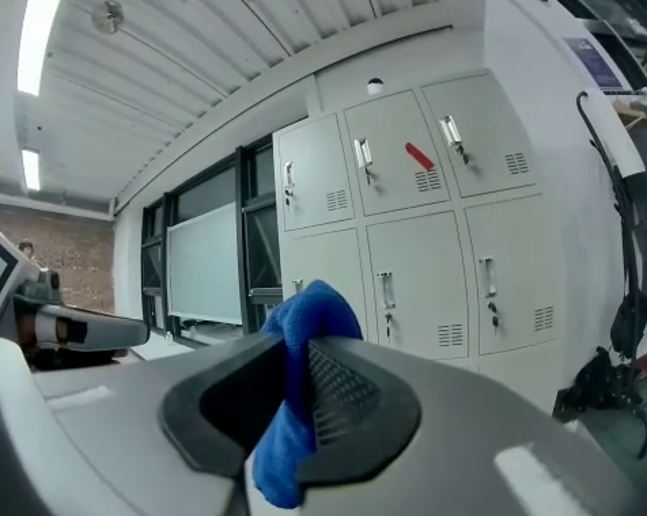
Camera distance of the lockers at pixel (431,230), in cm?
Looks like 55.4 cm.
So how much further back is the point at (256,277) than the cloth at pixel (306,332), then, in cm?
Looks like 169.8 cm.
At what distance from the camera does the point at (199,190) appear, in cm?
The camera is 231.6 cm from the point at (199,190).
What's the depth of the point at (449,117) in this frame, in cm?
About 51.9 cm.
